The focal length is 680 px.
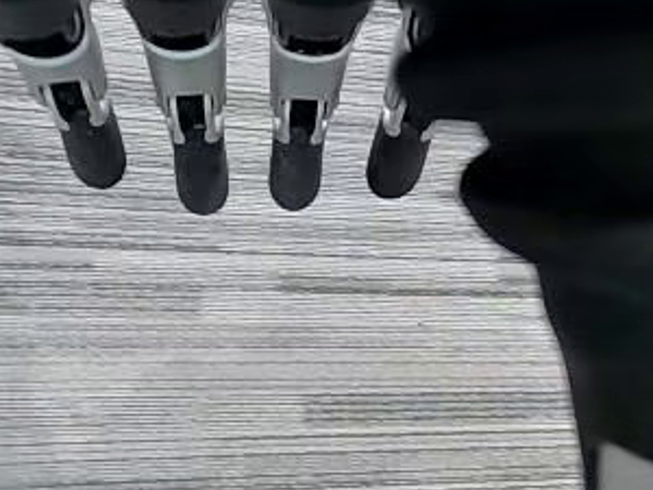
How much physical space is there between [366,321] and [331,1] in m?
0.479

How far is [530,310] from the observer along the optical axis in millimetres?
615

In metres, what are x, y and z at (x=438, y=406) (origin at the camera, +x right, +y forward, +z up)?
(0.090, 0.564, -0.132)

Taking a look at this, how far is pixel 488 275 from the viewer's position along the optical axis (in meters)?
0.611

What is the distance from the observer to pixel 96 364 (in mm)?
494

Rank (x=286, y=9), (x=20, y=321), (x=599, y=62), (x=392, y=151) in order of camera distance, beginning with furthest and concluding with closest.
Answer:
1. (x=20, y=321)
2. (x=392, y=151)
3. (x=286, y=9)
4. (x=599, y=62)

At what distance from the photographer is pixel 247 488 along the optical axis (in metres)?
0.501

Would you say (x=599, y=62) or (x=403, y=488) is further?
(x=403, y=488)

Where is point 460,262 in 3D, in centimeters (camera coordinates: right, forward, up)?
(11.3, 60.7, -1.6)

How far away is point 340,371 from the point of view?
54.8cm

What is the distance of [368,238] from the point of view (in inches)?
23.10

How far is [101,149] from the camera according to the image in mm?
164

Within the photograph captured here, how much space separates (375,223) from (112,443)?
0.922 ft

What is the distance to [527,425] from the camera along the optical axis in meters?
0.582

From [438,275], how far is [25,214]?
13.53 inches

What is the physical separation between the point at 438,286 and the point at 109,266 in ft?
0.903

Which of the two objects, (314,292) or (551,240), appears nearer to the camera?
(551,240)

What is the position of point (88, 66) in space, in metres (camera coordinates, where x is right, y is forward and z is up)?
(-0.047, 0.132, 0.035)

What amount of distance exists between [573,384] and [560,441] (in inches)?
21.85

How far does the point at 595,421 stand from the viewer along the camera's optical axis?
0.252 feet

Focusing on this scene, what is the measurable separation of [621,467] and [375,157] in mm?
127

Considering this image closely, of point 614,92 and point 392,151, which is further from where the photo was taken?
point 392,151

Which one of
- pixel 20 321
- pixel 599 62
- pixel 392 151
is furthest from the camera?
pixel 20 321
